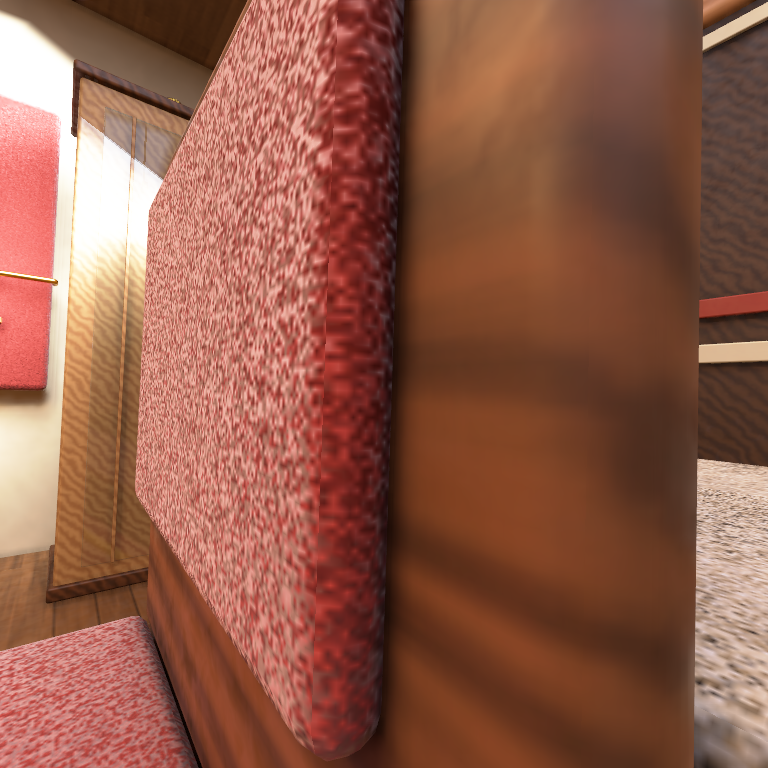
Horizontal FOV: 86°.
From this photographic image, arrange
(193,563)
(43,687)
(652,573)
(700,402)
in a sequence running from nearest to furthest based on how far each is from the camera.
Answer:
(652,573) → (193,563) → (43,687) → (700,402)

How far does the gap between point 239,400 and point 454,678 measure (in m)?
0.14

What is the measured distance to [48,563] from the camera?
6.217 ft

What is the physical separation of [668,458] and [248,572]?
16.2 cm

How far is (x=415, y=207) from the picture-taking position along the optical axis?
14.2cm

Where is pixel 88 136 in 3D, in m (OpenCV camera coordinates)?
(-1.262, -1.057, 1.738)

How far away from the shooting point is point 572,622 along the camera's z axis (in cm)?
9.7

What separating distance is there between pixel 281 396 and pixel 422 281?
6.9 cm

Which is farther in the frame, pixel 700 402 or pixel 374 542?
pixel 700 402

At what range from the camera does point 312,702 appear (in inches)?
5.27

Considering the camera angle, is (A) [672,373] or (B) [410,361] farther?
(B) [410,361]

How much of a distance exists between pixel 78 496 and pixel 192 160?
6.358 feet

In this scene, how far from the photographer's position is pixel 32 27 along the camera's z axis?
2.14 meters

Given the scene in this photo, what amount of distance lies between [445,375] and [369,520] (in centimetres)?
5.5

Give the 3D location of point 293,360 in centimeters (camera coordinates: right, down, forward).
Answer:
(-3.3, -0.9, 15.0)

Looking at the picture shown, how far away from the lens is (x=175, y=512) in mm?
288

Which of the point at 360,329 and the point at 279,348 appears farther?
the point at 279,348

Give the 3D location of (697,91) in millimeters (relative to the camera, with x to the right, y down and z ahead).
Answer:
(79, -74, 102)

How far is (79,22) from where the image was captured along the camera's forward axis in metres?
2.26

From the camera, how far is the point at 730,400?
103.9 centimetres

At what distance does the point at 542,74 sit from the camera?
0.349ft

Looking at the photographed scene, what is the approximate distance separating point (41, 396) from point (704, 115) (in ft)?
9.83

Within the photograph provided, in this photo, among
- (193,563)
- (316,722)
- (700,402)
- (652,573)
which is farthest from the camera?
(700,402)
